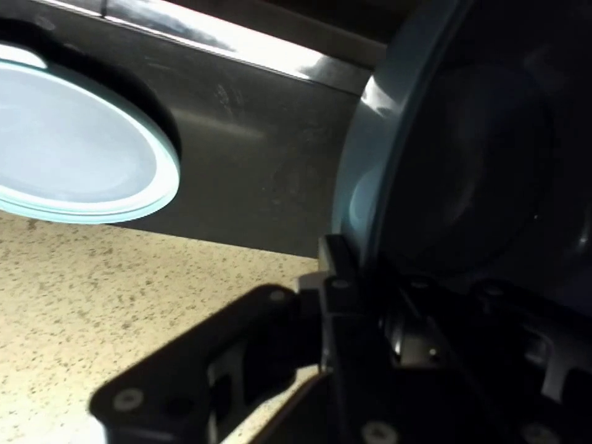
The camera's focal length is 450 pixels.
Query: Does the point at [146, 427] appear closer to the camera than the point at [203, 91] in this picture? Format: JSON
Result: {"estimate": true}
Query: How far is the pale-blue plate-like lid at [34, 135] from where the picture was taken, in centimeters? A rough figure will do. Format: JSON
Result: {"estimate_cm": 36}
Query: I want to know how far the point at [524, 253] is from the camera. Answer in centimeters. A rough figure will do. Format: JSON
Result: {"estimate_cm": 24}
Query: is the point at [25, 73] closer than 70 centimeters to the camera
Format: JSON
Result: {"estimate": true}
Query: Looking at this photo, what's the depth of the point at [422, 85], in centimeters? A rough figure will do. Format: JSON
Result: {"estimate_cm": 12}
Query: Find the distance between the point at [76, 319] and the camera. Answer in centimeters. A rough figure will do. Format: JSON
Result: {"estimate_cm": 49}
